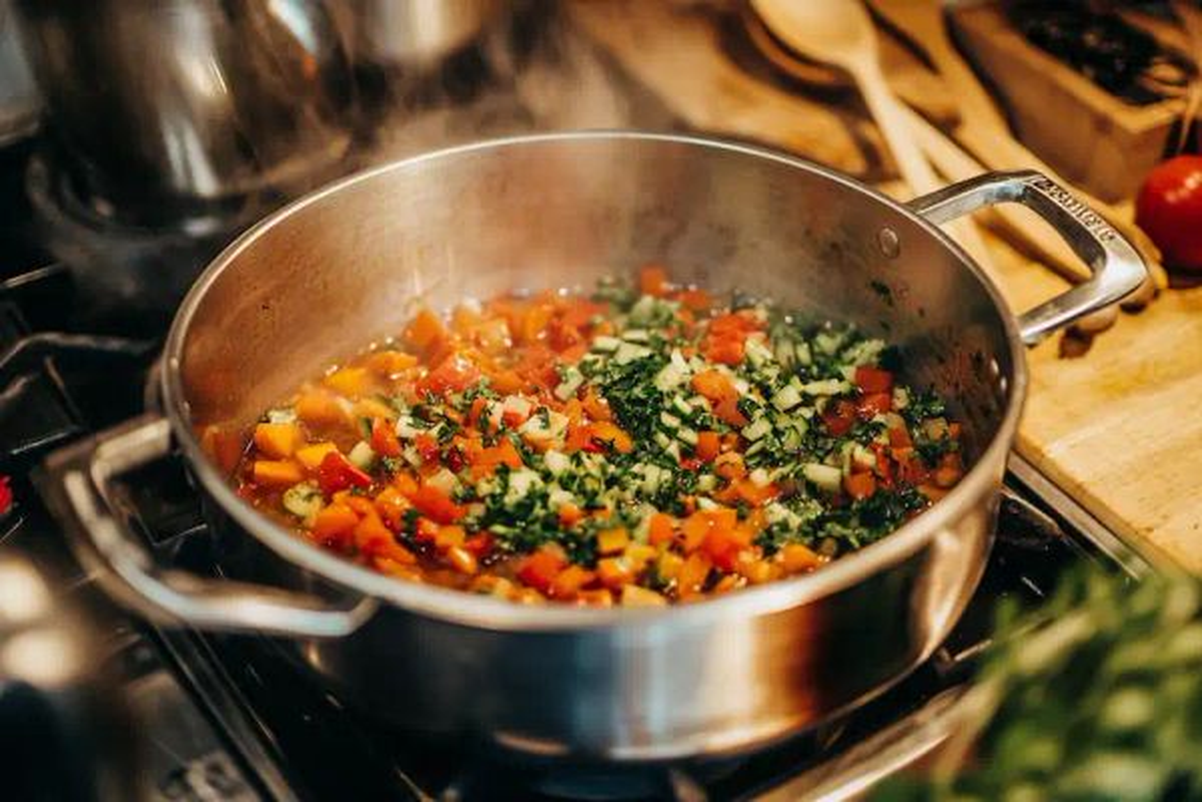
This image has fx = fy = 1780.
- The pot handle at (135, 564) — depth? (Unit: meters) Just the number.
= 0.506
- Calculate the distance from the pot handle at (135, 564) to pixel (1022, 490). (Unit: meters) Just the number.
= 0.320
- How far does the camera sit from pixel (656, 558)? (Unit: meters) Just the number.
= 0.607
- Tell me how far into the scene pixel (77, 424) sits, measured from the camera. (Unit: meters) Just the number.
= 0.672
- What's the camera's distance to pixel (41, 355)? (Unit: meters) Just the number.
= 0.693
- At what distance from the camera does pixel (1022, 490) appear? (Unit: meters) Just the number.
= 0.650
